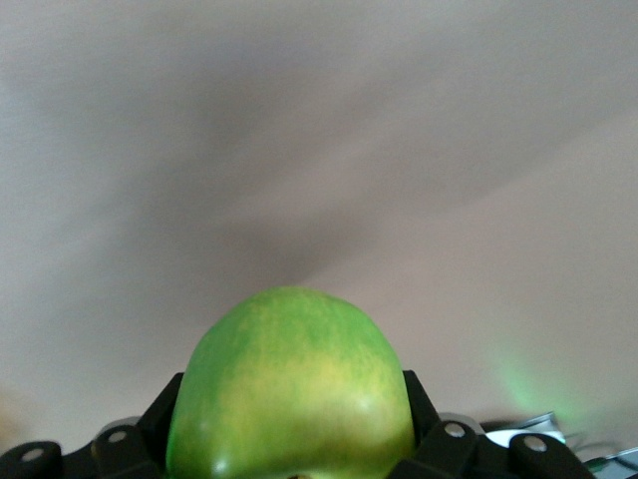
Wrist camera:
How far into the scene is the spot at pixel (425, 51), counting from the camera?
(a) 4.1 centimetres
(b) 19.6 centimetres
(c) 9.0 centimetres

b

How far into the scene is the spot at pixel (240, 119), counting from the camera?
(a) 70.7 centimetres
(b) 38.3 centimetres
(c) 20.8 centimetres

c

How far into the scene is the spot at pixel (277, 328), counting from the camera?
(a) 16.1 centimetres
(b) 11.4 centimetres

b

